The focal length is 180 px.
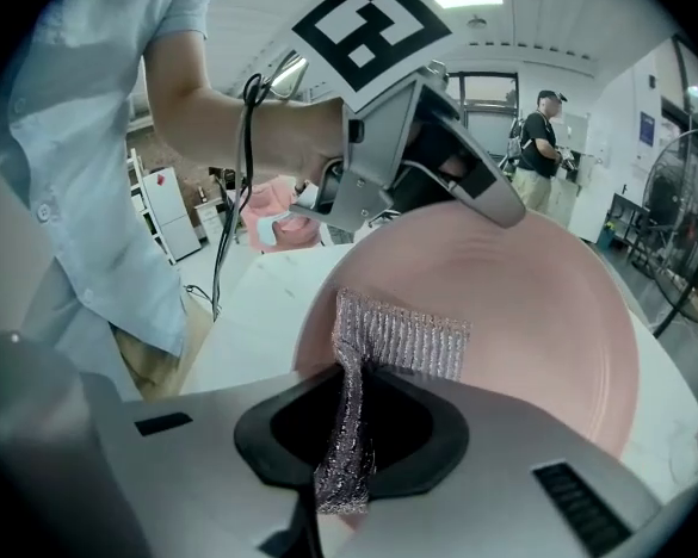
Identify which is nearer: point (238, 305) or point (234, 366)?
point (234, 366)

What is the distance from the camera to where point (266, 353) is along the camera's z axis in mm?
171

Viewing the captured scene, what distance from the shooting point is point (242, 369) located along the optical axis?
0.513 feet

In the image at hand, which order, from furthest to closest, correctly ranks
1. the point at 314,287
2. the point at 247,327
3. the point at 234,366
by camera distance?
the point at 314,287 → the point at 247,327 → the point at 234,366

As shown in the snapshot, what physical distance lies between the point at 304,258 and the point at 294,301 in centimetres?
11.7

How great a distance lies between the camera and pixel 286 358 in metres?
0.166

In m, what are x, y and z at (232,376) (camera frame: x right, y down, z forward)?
(-0.116, 0.096, 0.149)

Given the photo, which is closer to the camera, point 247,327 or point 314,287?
point 247,327

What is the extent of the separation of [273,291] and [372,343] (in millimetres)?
196

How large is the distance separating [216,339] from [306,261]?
18.7 cm

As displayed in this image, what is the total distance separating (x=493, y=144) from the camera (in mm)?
1987

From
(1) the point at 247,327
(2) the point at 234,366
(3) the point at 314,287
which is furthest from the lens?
(3) the point at 314,287

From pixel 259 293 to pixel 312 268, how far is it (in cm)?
9.3

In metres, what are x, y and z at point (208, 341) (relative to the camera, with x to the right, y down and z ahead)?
(-0.173, 0.078, 0.185)

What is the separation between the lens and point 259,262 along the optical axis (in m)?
0.333

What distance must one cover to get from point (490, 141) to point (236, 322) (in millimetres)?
3802

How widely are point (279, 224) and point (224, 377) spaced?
1.424 metres

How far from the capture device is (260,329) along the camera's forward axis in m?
0.198

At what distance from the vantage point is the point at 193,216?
250.8cm

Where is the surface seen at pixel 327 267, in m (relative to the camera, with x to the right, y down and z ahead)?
(-0.036, -0.019, 0.296)

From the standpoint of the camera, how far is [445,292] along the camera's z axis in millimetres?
125

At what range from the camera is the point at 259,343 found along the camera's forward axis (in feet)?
0.594
